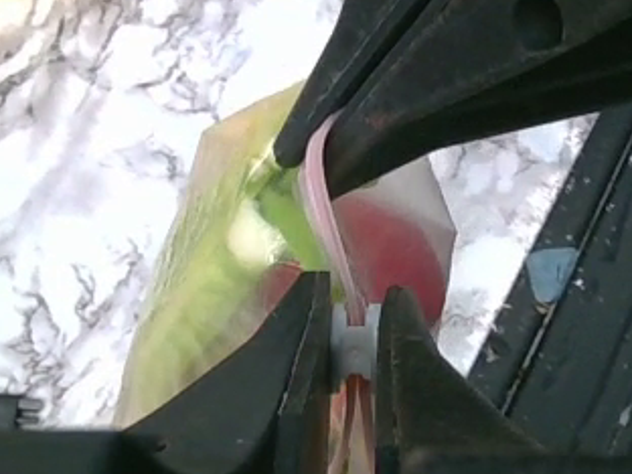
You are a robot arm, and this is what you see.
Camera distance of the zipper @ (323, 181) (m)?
0.152 meters
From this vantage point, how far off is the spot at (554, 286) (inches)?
18.2 inches
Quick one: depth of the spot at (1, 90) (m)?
0.458 meters
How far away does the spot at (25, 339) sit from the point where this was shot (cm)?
43.3 centimeters
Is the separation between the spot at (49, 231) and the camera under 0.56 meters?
Yep
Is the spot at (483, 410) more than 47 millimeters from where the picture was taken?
Yep
